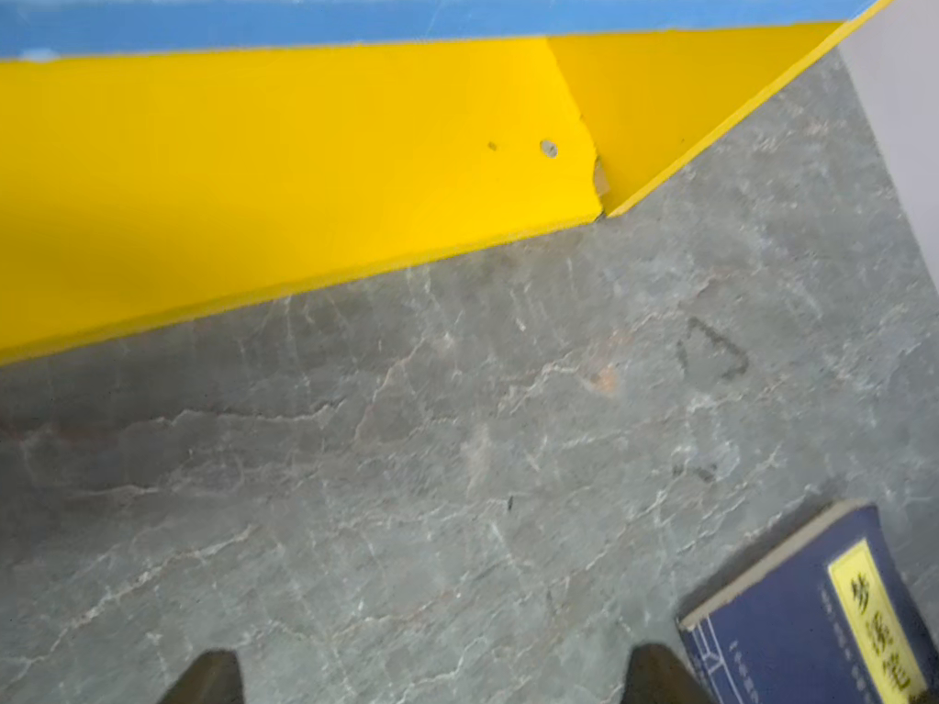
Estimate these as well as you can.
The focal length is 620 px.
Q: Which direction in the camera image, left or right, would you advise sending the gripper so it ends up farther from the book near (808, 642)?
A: left
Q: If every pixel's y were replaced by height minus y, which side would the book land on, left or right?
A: right
